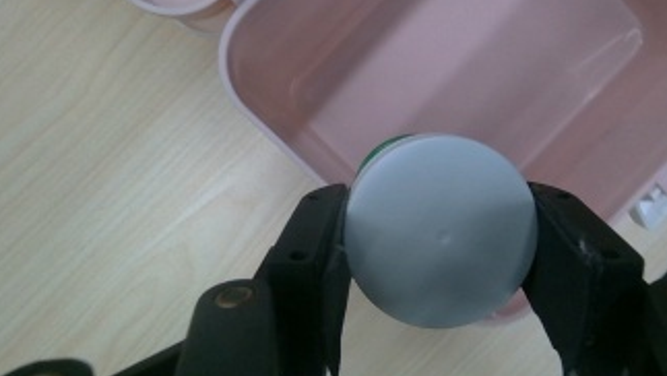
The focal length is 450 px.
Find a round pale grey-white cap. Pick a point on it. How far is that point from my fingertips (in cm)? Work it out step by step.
Where the fingertips would meet: pixel (430, 220), depth ≈ 11.4 cm
Round pale grey-white cap: pixel (438, 222), depth ≈ 9.1 cm
Ahead = object depth − fingertip depth = 9.1 − 11.4 = -2.3 cm
Right of the fingertips ≈ 0.0 cm
Down from the fingertips ≈ -0.1 cm
Total distance = √(ahead² + right² + down²) = √((-2.3)² + 0.0² + (-0.1)²) = 2.3 cm
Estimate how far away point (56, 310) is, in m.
0.287
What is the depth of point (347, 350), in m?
0.306
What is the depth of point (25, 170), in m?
0.277
